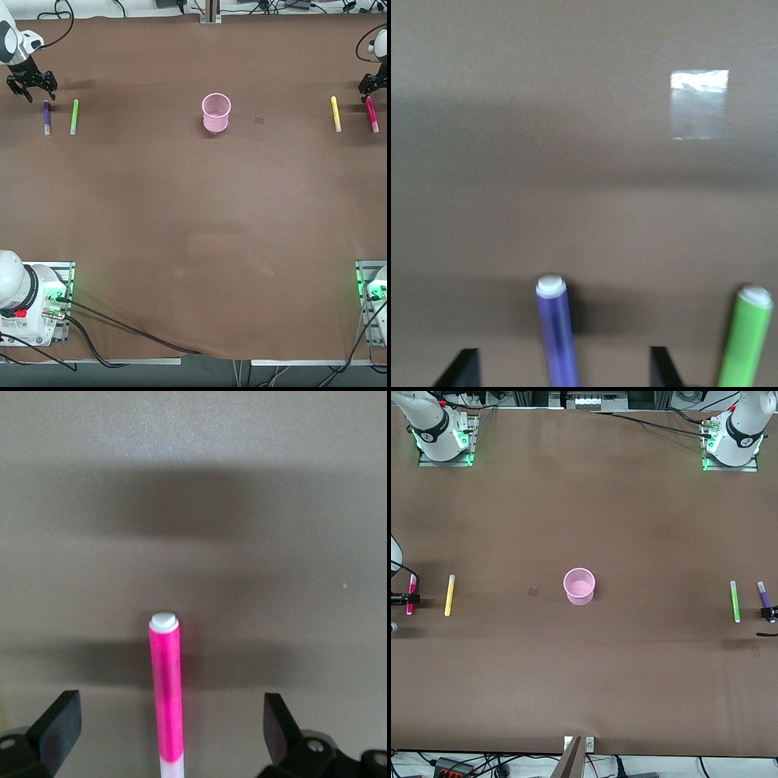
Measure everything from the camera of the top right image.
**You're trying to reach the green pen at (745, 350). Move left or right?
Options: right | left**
right

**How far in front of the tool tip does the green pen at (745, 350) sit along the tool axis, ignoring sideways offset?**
27 mm

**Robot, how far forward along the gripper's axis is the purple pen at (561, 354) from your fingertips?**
22 mm

